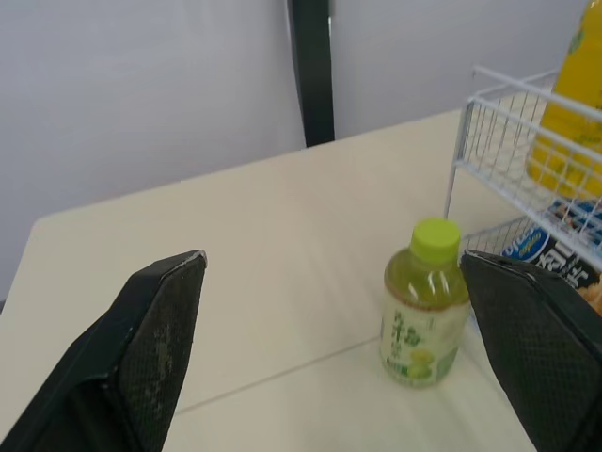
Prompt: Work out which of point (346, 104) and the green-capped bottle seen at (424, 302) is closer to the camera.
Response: The green-capped bottle seen at (424, 302).

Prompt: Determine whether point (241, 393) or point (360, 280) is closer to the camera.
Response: Point (241, 393).

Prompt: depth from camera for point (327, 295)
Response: 403 millimeters.

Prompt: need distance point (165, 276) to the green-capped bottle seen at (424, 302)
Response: 203 millimeters.

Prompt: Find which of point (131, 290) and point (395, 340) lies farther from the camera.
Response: Point (395, 340).

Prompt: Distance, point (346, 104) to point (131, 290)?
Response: 767 millimeters.

